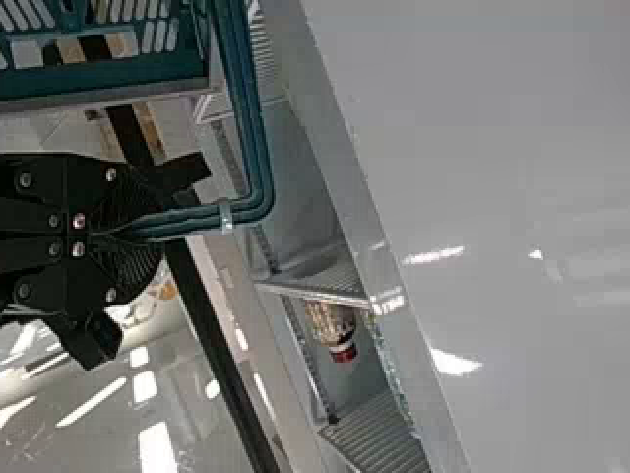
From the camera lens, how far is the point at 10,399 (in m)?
0.642

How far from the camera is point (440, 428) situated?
0.811 feet

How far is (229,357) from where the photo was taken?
25.91 inches

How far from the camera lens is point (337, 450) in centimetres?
61.4

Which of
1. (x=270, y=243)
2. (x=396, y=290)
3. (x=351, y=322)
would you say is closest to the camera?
(x=396, y=290)

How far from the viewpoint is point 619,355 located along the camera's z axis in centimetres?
31.1

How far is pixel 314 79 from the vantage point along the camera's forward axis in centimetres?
22.7

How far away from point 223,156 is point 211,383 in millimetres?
380

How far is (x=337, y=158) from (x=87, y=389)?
643mm

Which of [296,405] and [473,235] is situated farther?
[296,405]

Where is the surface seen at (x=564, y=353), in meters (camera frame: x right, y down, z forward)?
(0.162, 0.077, 0.284)

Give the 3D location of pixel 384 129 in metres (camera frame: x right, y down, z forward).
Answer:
(0.037, -0.058, 0.230)

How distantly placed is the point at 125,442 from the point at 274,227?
16.86 inches

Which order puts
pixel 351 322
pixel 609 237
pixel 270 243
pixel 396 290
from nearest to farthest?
pixel 396 290
pixel 609 237
pixel 351 322
pixel 270 243

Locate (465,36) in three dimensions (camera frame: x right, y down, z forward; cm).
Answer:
(9.2, -12.3, 26.4)

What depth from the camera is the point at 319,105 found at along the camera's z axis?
0.232 metres

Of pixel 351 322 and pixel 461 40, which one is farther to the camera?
pixel 351 322

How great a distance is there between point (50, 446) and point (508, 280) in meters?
0.728

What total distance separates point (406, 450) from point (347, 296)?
0.336 meters

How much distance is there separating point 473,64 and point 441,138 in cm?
5.8

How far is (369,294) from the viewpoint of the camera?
25.9cm

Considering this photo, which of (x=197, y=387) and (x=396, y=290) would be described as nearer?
(x=396, y=290)

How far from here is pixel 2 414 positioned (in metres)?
0.638
